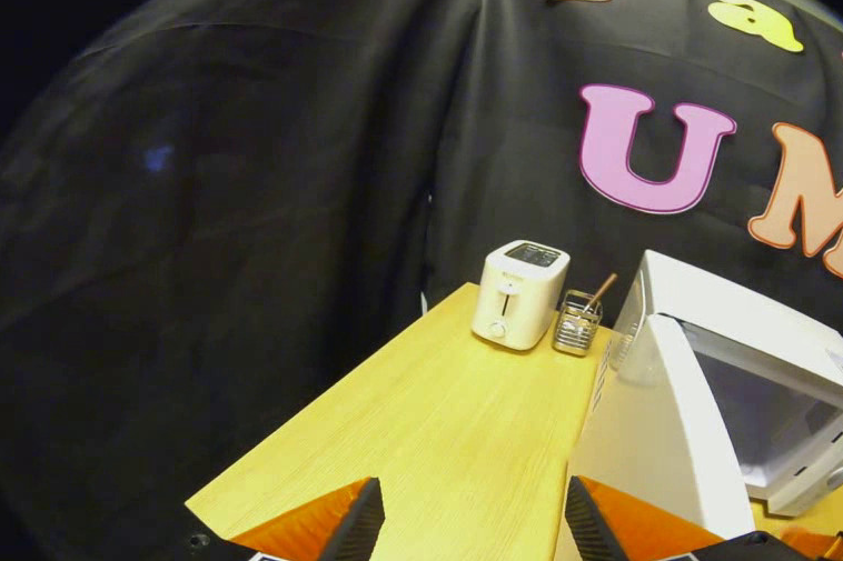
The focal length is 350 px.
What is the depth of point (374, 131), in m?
0.559
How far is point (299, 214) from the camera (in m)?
0.483
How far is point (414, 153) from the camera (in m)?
0.685
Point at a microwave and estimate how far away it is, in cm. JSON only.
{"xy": [767, 368], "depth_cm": 25.5}
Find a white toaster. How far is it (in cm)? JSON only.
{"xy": [519, 294], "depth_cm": 57.6}
